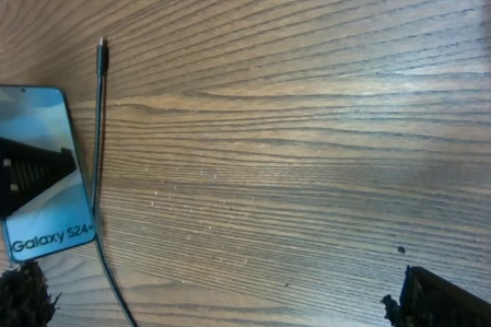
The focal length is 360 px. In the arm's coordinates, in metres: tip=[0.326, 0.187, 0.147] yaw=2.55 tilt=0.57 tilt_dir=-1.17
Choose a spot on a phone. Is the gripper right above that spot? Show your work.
Phone: pixel (23, 111)
Going straight down, the gripper lands at: (344, 180)
Error right in the picture ~ -0.278 m
Error up in the picture ~ 0.044 m
Picture right, in the arm's axes = (cos(yaw), sin(yaw)) = (cos(2.55), sin(2.55)) = (-0.830, 0.558)
Picture up, in the arm's axes = (-sin(yaw), cos(yaw)) = (-0.558, -0.830)
Move = error right * picture right + error up * picture up = -0.278 * (-0.830, 0.558) + 0.044 * (-0.558, -0.830) = (0.206, -0.192) m
Target = tip + move = (0.326, 0.187) + (0.206, -0.192) = (0.532, -0.005) m
Distance to move = sqrt(0.206**2 + (-0.192)**2) = 0.282 m
Lined up (within 0.02 m)? 0.282 >= 0.02, so no
